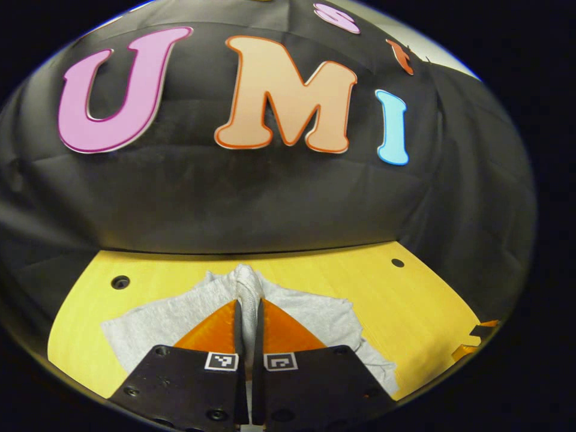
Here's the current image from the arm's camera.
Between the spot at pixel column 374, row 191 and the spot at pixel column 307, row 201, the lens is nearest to the spot at pixel column 307, row 201.
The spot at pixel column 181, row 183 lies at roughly 33 centimetres from the camera.
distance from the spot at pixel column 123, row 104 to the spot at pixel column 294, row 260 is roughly 58 centimetres
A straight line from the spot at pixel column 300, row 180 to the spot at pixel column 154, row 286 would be 43 centimetres long.
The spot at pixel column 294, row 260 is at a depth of 52 centimetres.
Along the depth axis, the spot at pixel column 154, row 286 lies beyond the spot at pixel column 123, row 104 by 13 centimetres.
